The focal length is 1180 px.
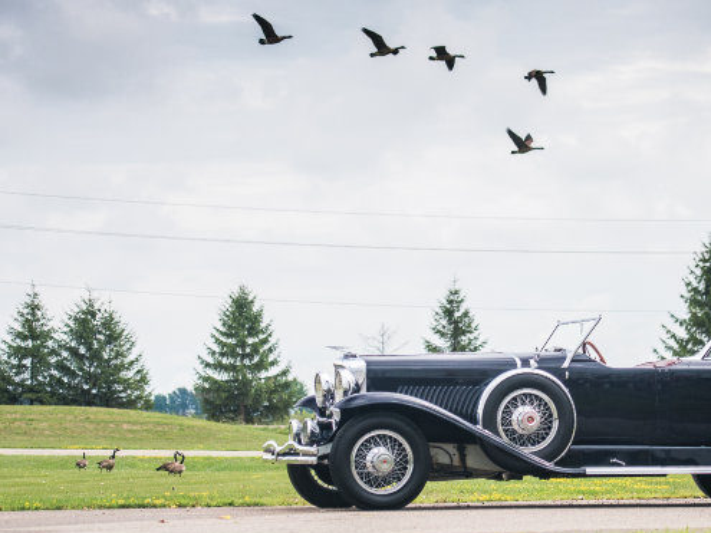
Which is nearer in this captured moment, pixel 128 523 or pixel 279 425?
pixel 128 523

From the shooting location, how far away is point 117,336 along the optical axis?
74.3 meters

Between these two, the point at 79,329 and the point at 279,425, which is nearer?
the point at 279,425

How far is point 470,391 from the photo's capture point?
1187cm

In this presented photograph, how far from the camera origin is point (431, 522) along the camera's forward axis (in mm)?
9943

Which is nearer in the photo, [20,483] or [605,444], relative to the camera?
[605,444]

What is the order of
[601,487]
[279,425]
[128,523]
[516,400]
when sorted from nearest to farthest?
[128,523] < [516,400] < [601,487] < [279,425]

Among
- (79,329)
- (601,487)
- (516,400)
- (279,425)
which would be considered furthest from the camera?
(79,329)

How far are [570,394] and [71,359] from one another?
65.8 meters

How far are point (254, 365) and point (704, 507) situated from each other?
189ft

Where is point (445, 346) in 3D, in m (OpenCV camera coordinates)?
(4.65, 4.13, 60.29)

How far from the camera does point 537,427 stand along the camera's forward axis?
38.2 ft

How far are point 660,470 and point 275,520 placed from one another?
4.21 meters

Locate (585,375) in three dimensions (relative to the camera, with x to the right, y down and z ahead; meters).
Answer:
(2.38, 1.13, 12.13)

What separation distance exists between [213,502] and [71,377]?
63.4m

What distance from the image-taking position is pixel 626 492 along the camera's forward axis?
15372 millimetres

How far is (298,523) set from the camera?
9.88 meters

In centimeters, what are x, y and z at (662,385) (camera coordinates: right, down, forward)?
(325, 126, 1238)

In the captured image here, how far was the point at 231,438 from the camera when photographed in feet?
151

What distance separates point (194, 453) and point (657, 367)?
24.6 m

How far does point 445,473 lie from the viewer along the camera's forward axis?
1198 cm

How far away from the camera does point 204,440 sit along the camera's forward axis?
147ft

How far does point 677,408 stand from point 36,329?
66.7 m
